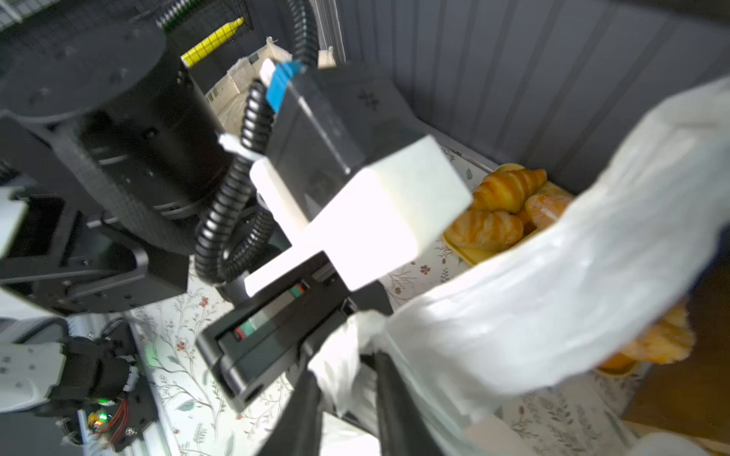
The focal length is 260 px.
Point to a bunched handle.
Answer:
(356, 328)

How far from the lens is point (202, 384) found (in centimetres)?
43.1

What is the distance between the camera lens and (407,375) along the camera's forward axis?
0.09 m

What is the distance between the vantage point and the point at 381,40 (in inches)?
22.89

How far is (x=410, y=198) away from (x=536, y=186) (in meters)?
0.51

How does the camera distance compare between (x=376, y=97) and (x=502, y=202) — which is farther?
(x=502, y=202)

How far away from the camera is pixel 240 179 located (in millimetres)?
90

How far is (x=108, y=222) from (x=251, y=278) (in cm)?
8.9

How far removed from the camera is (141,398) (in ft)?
1.41

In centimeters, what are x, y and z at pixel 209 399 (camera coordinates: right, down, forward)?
(-23.3, 27.2, 41.9)

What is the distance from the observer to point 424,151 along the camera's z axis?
0.06 m

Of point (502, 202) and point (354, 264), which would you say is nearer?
point (354, 264)

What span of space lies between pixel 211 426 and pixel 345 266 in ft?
1.62

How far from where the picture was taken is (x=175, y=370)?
0.45 meters

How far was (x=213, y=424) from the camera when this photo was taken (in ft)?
1.32

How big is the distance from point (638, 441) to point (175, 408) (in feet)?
2.15

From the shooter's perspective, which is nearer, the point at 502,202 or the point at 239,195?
the point at 239,195

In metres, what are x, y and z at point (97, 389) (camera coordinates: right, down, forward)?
(-0.387, 0.239, 0.388)
